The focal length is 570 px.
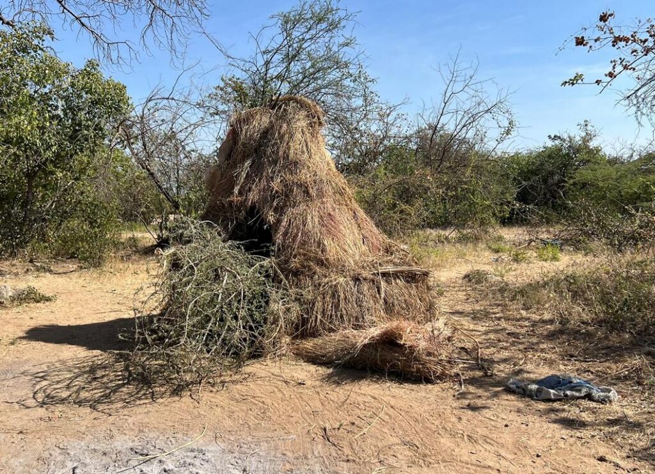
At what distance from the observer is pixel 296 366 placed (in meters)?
4.98

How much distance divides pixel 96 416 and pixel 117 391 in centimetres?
42

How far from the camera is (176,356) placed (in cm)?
454

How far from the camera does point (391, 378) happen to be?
4758 mm

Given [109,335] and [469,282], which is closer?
[109,335]

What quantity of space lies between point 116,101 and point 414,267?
26.5 feet

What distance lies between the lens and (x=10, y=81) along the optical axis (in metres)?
8.72

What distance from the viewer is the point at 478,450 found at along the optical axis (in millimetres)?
3596

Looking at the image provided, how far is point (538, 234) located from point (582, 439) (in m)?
8.63

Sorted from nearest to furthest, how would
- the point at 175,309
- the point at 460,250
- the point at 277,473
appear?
the point at 277,473 < the point at 175,309 < the point at 460,250

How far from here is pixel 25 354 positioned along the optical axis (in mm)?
5691

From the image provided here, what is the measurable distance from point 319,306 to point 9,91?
21.7ft

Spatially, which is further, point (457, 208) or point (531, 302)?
point (457, 208)

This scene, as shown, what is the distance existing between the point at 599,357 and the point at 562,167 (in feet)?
49.8

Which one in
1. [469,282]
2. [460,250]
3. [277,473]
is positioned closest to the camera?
[277,473]

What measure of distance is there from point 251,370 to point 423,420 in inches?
63.4

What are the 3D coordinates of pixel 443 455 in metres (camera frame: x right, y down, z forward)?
(0.72, 1.36, 3.54)

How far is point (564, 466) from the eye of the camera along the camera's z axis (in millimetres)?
3357

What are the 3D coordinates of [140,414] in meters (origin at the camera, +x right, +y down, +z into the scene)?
(-1.36, 1.29, 4.15)

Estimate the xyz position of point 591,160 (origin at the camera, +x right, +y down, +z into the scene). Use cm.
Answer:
(855, -248, 1850)

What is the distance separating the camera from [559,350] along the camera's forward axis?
551 centimetres

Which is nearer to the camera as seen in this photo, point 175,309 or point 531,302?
point 175,309

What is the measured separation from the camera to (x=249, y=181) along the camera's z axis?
611 cm
